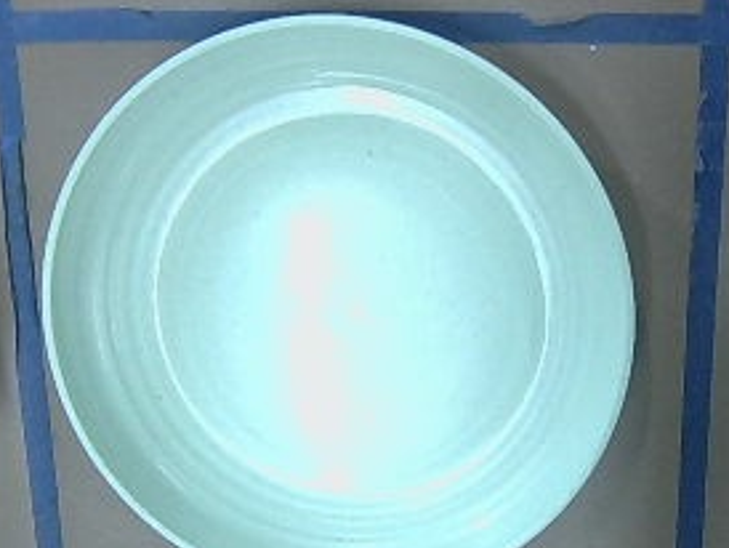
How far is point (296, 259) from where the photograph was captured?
0.434 metres

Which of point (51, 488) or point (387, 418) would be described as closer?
point (387, 418)

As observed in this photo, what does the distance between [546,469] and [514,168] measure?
10.3 cm

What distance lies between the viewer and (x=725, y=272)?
41.8 cm

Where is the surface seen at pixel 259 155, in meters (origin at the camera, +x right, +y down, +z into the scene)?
(-0.034, -0.039, 0.428)

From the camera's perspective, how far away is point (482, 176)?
418mm

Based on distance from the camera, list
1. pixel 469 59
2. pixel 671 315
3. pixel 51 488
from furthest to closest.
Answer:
pixel 51 488 → pixel 671 315 → pixel 469 59

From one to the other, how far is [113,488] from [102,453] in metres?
0.037

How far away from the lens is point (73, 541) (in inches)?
18.70

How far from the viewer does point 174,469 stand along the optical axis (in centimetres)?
44.6

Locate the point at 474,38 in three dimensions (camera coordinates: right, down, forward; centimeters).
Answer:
(3.7, -7.7, 41.8)

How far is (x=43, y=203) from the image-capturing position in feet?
1.481

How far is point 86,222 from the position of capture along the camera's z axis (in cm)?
43.0

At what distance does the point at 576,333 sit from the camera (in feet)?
1.371

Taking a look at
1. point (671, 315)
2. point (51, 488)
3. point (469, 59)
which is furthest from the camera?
point (51, 488)

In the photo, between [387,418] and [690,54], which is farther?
[387,418]

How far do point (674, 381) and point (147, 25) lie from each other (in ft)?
0.705

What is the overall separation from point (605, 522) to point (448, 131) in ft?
0.496

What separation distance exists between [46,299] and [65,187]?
3.9 centimetres

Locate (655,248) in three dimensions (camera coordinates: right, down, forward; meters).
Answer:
(0.099, -0.009, 0.420)

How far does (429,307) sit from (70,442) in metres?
0.143

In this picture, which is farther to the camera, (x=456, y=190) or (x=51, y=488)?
(x=51, y=488)

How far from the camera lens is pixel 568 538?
445mm
